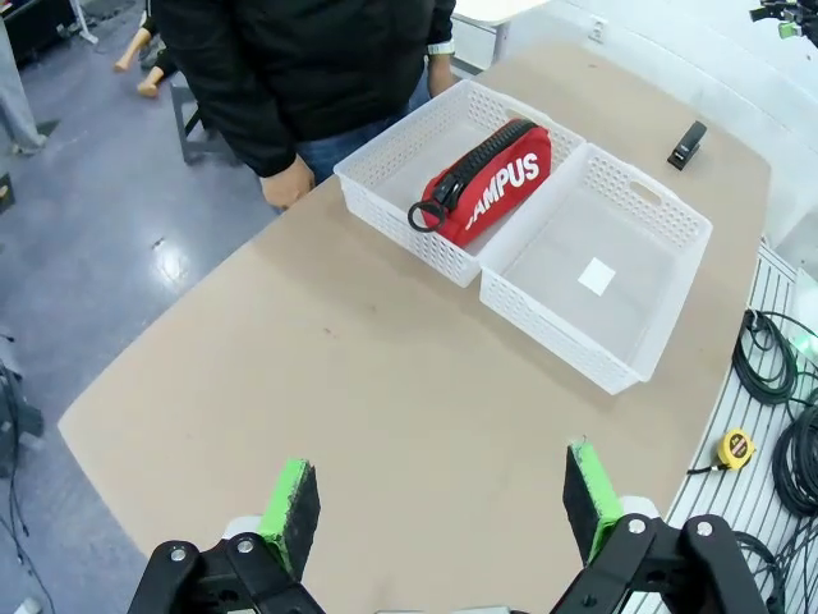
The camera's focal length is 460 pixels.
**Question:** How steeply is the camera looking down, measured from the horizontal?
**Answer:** 60 degrees.

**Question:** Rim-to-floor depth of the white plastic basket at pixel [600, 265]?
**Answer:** 7.0cm.

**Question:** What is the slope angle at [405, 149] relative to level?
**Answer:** 79 degrees.

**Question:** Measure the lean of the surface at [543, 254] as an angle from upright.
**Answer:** 90 degrees.

